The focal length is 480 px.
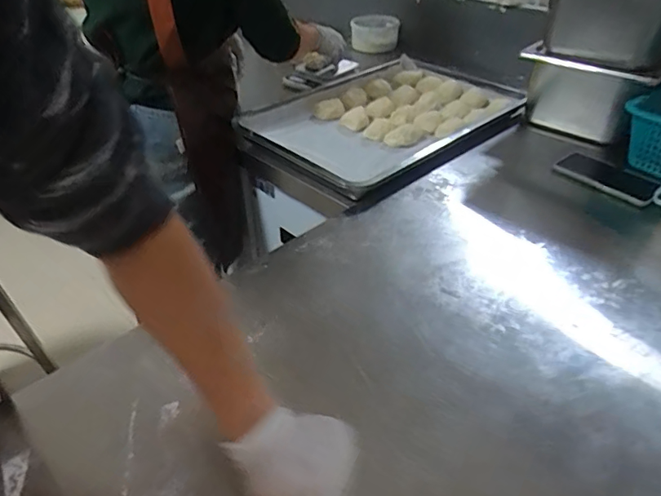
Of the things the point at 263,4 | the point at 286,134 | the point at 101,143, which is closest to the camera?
the point at 101,143

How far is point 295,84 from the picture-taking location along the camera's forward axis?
51.60 inches

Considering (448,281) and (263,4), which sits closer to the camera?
(448,281)

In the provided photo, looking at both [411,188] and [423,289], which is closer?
[423,289]

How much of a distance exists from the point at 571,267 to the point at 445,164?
311mm

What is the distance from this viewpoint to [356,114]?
3.609ft

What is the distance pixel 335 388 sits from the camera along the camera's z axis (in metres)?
0.546

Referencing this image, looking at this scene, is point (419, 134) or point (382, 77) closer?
point (419, 134)

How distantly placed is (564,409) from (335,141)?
732 millimetres

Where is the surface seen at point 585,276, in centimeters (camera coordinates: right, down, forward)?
(35.3, 4.0, 67.5)

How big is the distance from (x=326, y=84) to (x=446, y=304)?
2.733 feet

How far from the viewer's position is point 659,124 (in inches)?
30.88

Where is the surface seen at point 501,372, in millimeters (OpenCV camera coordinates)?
(194, 141, 550)

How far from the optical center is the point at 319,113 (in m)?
1.149

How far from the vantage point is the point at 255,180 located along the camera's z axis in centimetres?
109.0

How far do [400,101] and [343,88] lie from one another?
0.532 ft

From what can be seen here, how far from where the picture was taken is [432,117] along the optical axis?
1.043 m

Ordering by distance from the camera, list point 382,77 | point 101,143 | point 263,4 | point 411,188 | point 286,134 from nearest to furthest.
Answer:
point 101,143 → point 411,188 → point 263,4 → point 286,134 → point 382,77

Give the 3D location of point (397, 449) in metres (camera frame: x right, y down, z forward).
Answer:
(0.068, 0.203, 0.483)

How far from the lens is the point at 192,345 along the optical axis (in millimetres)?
413

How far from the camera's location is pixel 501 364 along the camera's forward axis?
55.8 cm

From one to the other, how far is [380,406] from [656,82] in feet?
2.474

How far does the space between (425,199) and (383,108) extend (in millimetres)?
400
